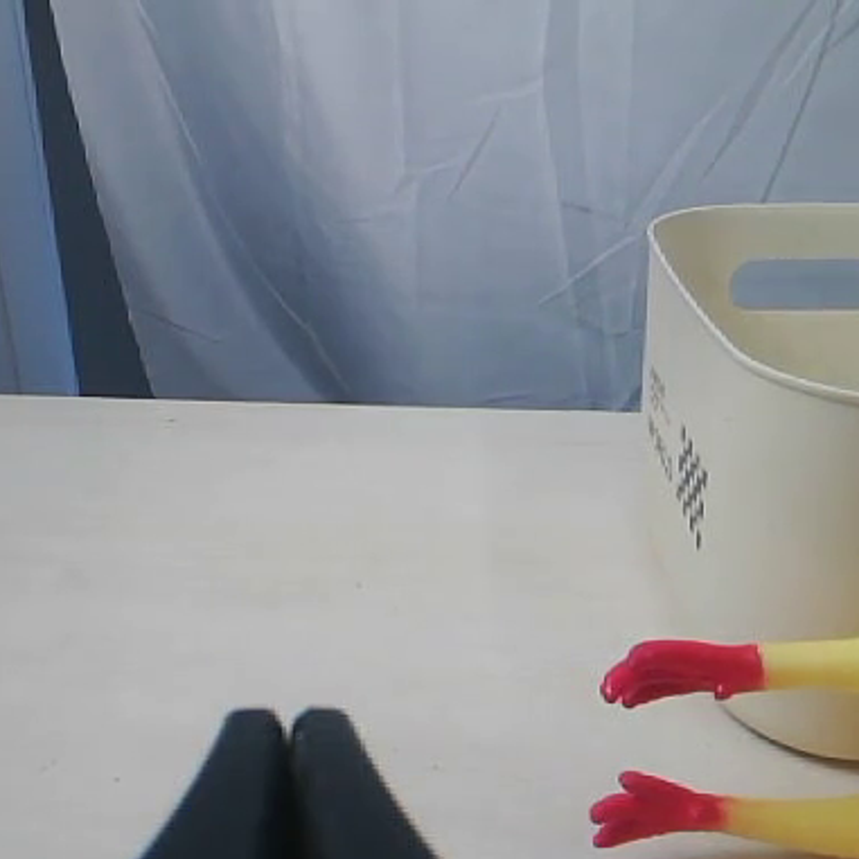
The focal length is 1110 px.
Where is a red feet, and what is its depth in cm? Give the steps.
Pixel: (654, 806)
Edges: (591, 814), (709, 794)
Size in pixels = √((709 − 591)² + (814 − 794)²) = 120 px
Actual size ≈ 3.9 cm
Depth = focal length × actual size ÷ size in pixels = 1110 × 3.9 ÷ 120 = 36.1 cm
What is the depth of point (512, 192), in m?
0.773
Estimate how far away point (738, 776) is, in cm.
39.6
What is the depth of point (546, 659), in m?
0.460
